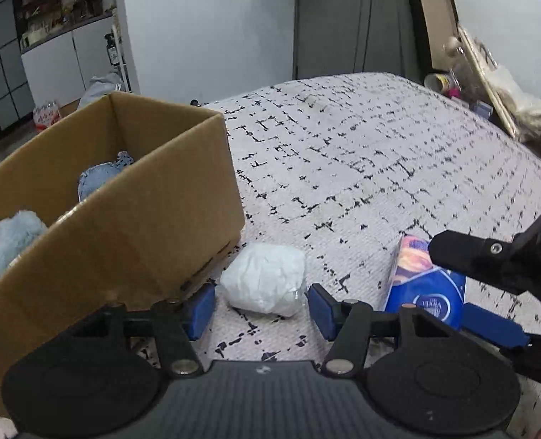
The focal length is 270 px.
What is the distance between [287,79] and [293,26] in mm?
345

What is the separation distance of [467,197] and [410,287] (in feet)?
0.508

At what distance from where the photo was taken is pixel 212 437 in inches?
1.49

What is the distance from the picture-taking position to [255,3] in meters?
1.015

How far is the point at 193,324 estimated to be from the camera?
0.297ft

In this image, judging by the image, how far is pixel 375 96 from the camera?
379 mm

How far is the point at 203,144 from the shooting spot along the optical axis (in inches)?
4.46

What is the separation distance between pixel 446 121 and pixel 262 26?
1220 mm

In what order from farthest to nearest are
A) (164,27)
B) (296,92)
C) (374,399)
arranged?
(164,27), (296,92), (374,399)

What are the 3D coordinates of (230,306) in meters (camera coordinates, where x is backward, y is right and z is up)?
(-0.154, -0.024, -0.053)

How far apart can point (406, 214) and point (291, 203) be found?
0.312 feet

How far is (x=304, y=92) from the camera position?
0.369 meters

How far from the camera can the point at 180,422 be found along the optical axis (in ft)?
0.132

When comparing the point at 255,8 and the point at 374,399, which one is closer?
the point at 374,399

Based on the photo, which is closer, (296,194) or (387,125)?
(296,194)

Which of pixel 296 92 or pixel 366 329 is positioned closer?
pixel 366 329

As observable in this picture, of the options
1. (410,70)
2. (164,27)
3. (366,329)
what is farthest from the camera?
(164,27)

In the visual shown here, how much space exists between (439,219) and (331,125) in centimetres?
17.2

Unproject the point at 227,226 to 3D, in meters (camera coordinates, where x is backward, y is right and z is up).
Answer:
(-0.151, -0.025, -0.004)

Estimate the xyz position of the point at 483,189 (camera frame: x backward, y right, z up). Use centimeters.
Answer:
(-22.1, 23.6, 3.5)

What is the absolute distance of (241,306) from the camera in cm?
14.0

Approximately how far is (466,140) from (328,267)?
1.075 ft

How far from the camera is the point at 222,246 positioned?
155 millimetres
